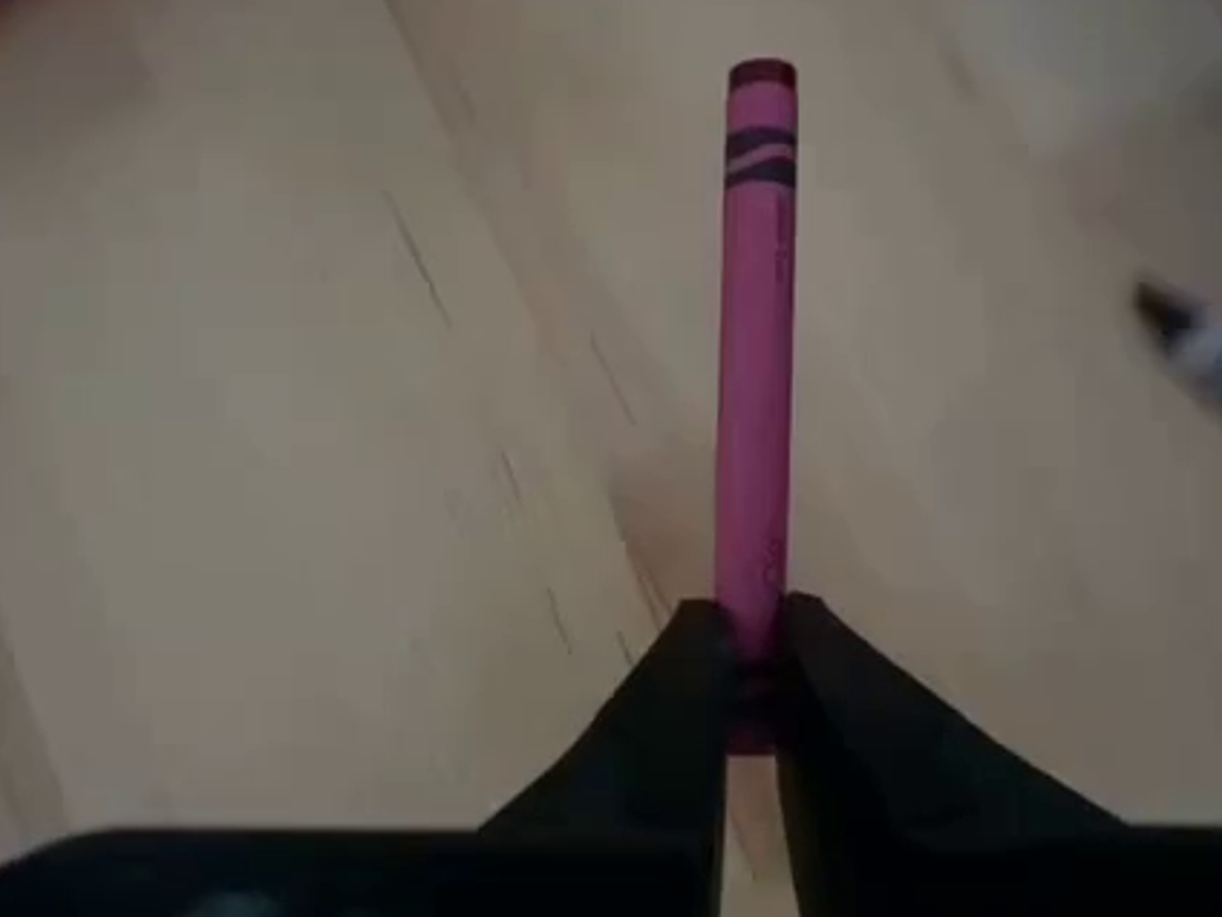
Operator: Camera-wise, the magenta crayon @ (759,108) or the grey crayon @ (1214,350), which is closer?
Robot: the magenta crayon
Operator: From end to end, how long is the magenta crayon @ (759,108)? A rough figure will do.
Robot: 0.07 m
